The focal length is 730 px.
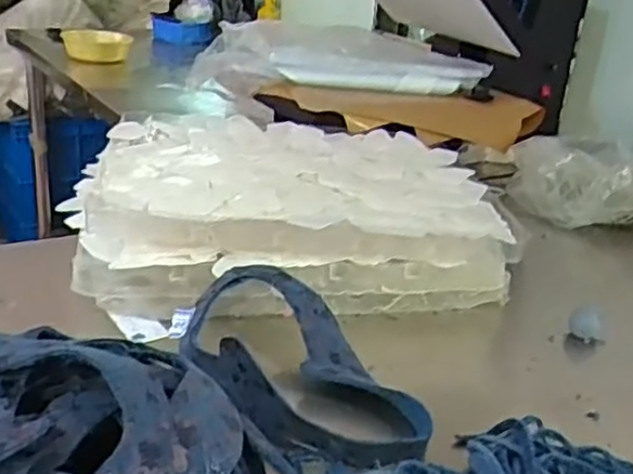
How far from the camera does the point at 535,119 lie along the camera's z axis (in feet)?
4.448

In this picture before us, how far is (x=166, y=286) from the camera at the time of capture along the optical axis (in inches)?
29.06

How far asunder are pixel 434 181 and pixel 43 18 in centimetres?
216.2

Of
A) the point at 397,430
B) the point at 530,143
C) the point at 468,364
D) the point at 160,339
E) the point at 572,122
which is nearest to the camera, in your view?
the point at 397,430

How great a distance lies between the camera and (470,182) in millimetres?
960

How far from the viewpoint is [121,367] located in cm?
45.2

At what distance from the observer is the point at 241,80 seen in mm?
1295

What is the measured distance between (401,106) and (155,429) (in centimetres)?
96.5

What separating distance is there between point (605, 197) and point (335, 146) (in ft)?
1.424

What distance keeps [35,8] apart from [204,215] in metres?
2.244

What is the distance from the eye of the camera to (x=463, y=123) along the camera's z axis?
1389mm

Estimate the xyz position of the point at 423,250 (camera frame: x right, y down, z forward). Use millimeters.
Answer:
(115, 15, 785)

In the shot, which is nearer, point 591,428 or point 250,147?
point 591,428

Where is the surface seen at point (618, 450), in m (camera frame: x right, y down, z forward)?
(0.263, 0.186, 0.632)

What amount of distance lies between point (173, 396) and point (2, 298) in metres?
0.364

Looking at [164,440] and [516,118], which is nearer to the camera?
[164,440]

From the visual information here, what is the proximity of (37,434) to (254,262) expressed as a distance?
0.365 meters

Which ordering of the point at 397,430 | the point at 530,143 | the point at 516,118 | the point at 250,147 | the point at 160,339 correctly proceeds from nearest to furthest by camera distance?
the point at 397,430, the point at 160,339, the point at 250,147, the point at 530,143, the point at 516,118

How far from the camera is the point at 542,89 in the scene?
1.510 metres

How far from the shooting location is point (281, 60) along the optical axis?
4.466ft

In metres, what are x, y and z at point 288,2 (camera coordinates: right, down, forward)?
(-0.103, -0.873, 2.721)

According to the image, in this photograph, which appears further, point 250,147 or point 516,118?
point 516,118

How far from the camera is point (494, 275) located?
2.704 feet
